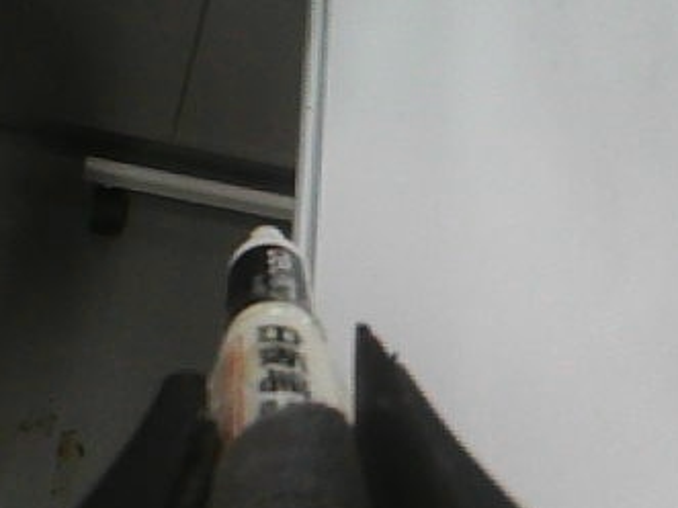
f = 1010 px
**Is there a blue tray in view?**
no

